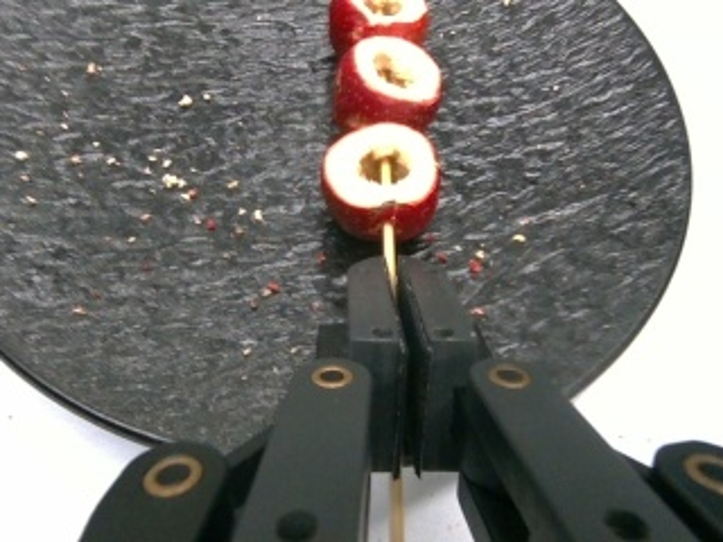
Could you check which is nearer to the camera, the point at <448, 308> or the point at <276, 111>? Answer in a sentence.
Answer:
In this photo, of the point at <448, 308> and the point at <276, 111>, the one closer to the camera is the point at <448, 308>.
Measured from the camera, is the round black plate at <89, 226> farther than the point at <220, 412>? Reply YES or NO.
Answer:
YES.
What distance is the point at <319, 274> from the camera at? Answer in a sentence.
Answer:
As far as I can tell, the point at <319, 274> is 124 mm from the camera.
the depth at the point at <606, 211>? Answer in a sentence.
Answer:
The photo places the point at <606, 211> at a depth of 134 mm.
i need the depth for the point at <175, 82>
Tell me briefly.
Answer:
The depth of the point at <175, 82> is 145 mm.
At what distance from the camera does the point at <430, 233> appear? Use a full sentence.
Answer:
The distance from the camera to the point at <430, 233> comes out to 134 mm.
